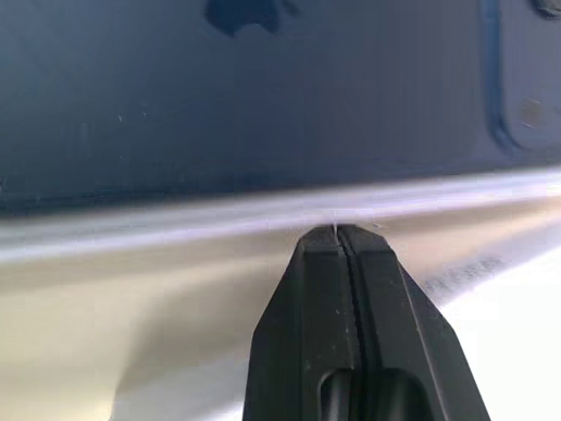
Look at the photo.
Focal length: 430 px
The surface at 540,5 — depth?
0.120 m

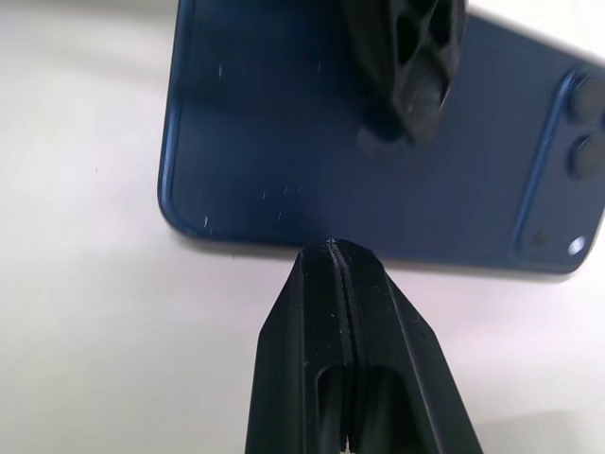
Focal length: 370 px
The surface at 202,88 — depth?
0.091 m

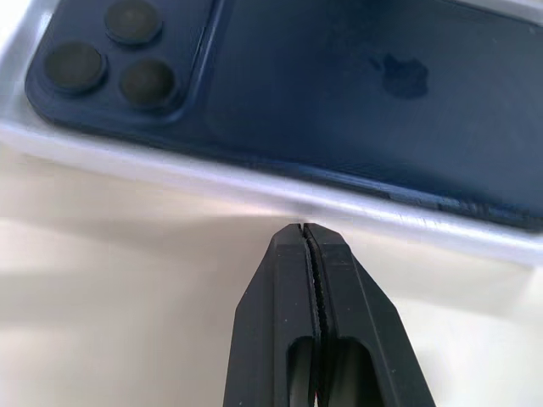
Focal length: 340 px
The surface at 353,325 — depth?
0.058 m

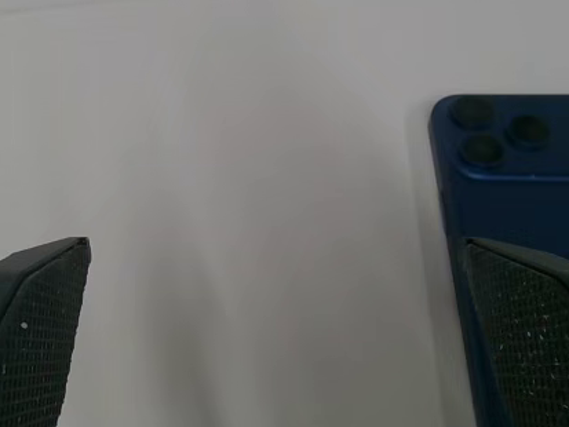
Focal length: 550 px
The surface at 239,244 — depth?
0.199 m

